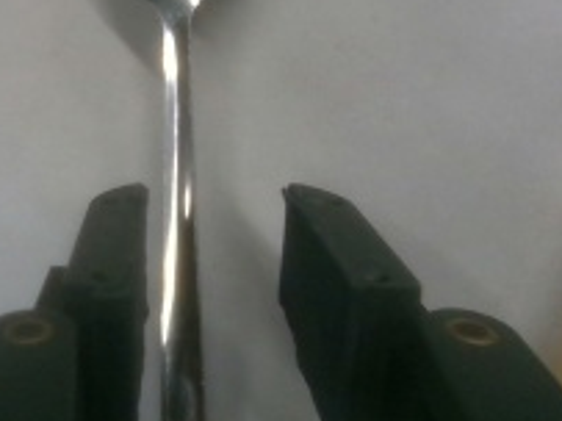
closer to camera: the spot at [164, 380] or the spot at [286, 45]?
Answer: The spot at [164, 380].
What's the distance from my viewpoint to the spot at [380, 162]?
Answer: Approx. 13.2 cm.
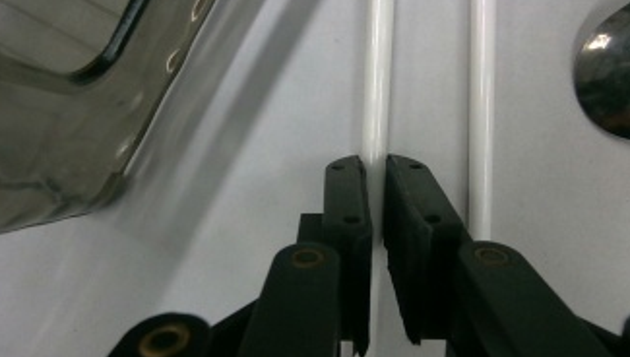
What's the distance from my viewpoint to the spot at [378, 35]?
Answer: Approx. 10.9 cm.
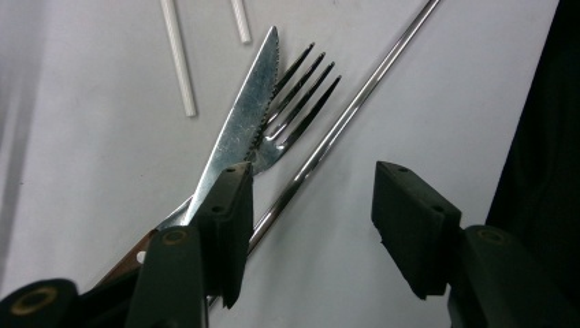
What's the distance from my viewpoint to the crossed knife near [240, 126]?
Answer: Approx. 12.8 cm.
